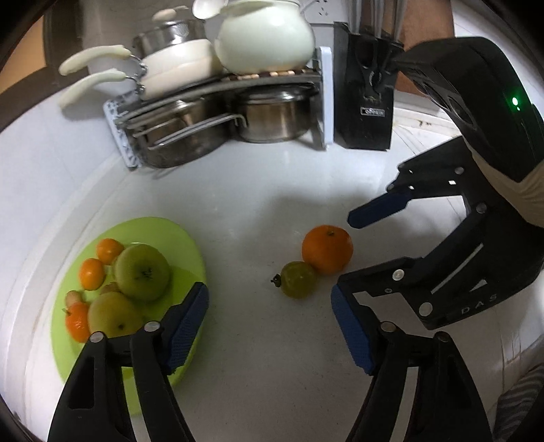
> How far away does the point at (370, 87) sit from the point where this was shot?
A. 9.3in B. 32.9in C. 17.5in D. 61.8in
A
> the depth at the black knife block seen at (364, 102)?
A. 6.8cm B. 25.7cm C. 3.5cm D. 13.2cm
B
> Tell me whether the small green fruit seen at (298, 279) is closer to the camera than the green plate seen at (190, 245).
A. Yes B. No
A
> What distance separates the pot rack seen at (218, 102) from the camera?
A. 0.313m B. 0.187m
A
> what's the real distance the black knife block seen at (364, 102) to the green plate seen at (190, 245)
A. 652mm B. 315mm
B
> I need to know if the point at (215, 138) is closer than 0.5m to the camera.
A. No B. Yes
B
